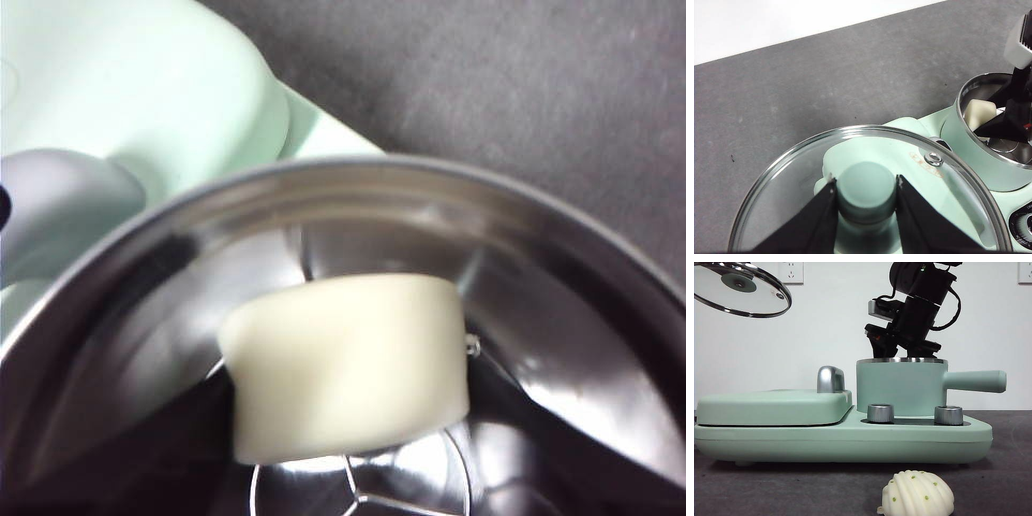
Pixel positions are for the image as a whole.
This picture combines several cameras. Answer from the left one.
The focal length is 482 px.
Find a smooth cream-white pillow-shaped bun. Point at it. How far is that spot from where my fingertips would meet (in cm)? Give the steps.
Where the fingertips would meet: pixel (355, 373), depth ≈ 12.3 cm
Smooth cream-white pillow-shaped bun: pixel (348, 364), depth ≈ 9.6 cm
Ahead = object depth − fingertip depth = 9.6 − 12.3 = -2.7 cm
Right of the fingertips ≈ -0.2 cm
Down from the fingertips ≈ -0.8 cm
Total distance = √(ahead² + right² + down²) = √((-2.7)² + (-0.2)² + (-0.8)²) = 2.8 cm
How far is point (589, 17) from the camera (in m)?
0.235
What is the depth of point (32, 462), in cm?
9.8
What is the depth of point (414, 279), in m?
0.103
